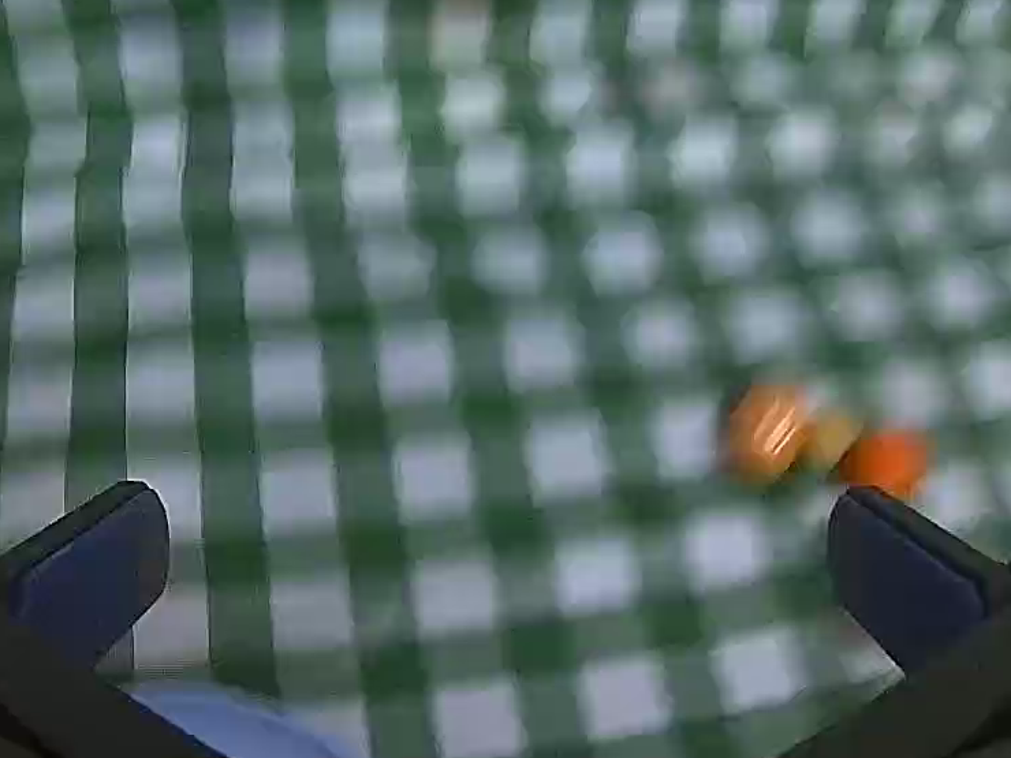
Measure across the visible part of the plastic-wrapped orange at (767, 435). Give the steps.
Physical size ≈ 4.4 cm
Endpoints: (767, 385), (767, 481)
Apparent size = 481 - 385 = 96 px
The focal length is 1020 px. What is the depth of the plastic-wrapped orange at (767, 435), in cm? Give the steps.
Depth = focal length * physical size / apparent size = 1020 * 4.4 / 96 = 46.8 cm
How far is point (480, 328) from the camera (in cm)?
49.8
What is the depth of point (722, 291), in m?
0.53
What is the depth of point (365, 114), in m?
0.58
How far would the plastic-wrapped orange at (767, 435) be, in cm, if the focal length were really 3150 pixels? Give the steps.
Depth = focal length * physical size / apparent size = 3150 * 4.4 / 96 = 144.4 cm
